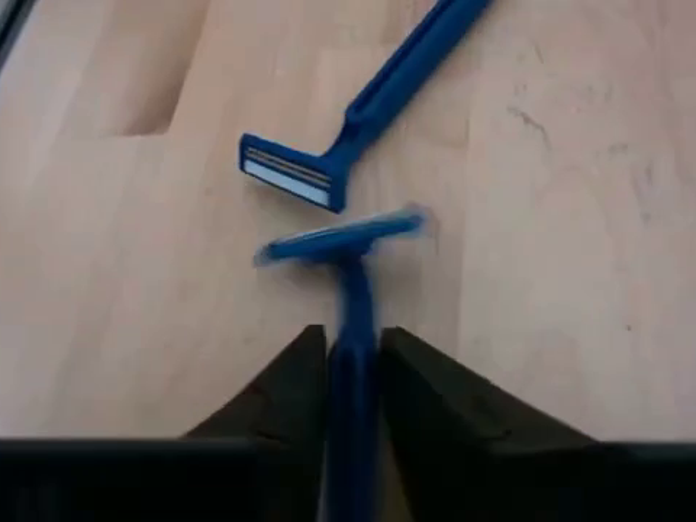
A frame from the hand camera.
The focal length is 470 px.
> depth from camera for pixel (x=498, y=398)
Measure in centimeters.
7 centimeters.
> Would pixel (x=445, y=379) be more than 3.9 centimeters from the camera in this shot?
Yes.
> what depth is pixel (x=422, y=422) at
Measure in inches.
It's 3 inches away.
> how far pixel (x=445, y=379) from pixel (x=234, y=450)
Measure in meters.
Just about 0.05 meters.
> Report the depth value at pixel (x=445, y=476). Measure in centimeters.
Maybe 7 centimeters.
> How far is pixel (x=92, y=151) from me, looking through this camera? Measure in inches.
I'd estimate 6 inches.
